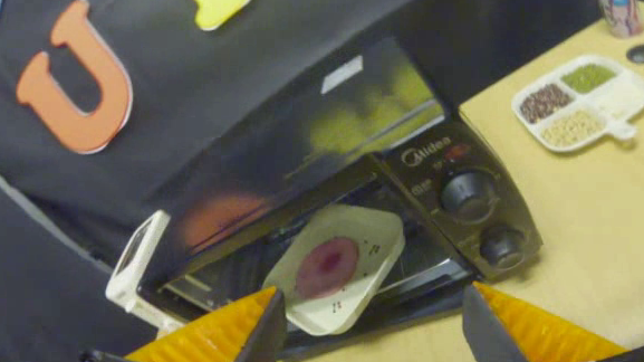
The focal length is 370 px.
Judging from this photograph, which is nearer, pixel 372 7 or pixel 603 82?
pixel 603 82

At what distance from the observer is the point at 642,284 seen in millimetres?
183

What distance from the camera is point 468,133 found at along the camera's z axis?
19.1 cm

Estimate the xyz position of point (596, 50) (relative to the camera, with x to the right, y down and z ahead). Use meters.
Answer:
(0.409, -0.217, 0.385)

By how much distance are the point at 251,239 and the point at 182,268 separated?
0.087 metres

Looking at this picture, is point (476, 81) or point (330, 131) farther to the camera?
point (476, 81)

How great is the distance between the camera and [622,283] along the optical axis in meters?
0.198

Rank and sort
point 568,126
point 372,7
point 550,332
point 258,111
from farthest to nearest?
point 258,111 → point 372,7 → point 568,126 → point 550,332

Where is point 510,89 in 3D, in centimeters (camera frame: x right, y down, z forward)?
(28.5, -15.5, 47.4)

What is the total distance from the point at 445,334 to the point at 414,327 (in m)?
0.035

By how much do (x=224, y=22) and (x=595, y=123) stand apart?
23.84 inches

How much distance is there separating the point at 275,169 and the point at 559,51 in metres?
0.499

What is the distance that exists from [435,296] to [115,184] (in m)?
0.784

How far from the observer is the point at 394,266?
0.326 metres

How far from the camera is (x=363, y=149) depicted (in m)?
0.217

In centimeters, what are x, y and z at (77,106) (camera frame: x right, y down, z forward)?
(-56.8, -17.4, 65.9)

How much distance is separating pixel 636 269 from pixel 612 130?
0.590ft

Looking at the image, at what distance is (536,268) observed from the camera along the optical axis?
0.271 meters

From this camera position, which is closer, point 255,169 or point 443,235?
point 443,235

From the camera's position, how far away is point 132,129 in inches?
27.21

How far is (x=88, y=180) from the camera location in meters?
0.774

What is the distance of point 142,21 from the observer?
569 millimetres

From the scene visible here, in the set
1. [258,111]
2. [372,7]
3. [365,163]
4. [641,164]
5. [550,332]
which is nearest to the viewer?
[550,332]
